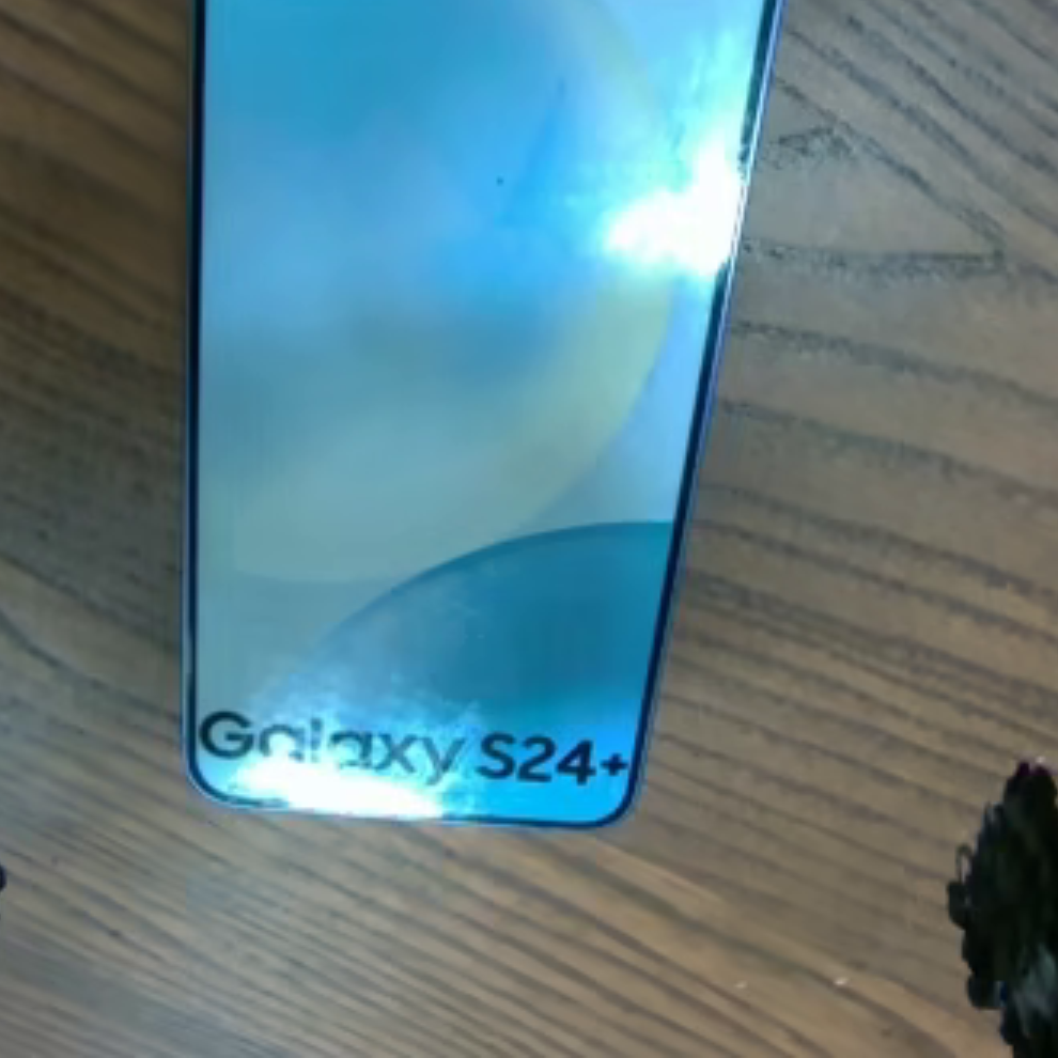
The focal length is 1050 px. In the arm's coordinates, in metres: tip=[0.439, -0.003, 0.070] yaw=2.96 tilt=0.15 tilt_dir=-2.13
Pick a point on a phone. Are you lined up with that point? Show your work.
Phone: pixel (482, 65)
Spot straight below the gripper: (466, 567)
Offset right in the image ≈ 0.002 m
Offset up in the image ≈ 0.072 m
Image right, in the arm's axes = (cos(yaw), sin(yaw)) = (cos(2.96), sin(2.96)) = (-0.984, 0.181)
Image up, in the arm's axes = (-sin(yaw), cos(yaw)) = (-0.181, -0.984)
Move = offset right × image right + offset up × image up = 0.002 × (-0.984, 0.181) + 0.072 × (-0.181, -0.984) = (-0.015, -0.070) m
New position = tip + move = (0.439, -0.003) + (-0.015, -0.070) = (0.424, -0.073) m
Distance to move = √((-0.015)² + (-0.070)²) = 0.072 m
Lined up (within 0.02 m)? 0.072 ≥ 0.02, so no
